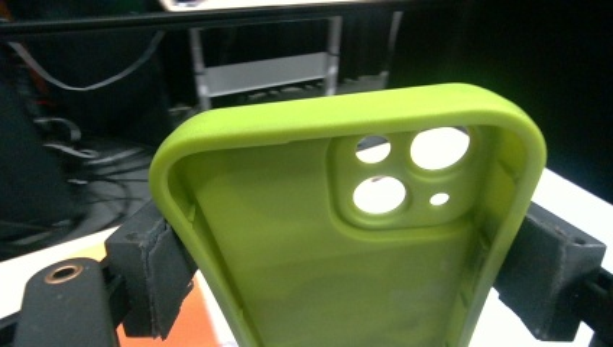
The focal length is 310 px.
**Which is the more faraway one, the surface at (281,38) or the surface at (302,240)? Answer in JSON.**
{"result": "surface at (281,38)"}

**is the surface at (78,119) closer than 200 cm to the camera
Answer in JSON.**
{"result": true}

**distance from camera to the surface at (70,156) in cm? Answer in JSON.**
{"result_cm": 125.8}

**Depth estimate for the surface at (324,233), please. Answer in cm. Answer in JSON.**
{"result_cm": 7.7}

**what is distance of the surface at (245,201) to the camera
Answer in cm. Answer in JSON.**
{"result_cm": 7.2}

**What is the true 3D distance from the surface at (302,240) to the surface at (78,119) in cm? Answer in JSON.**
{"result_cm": 150.3}

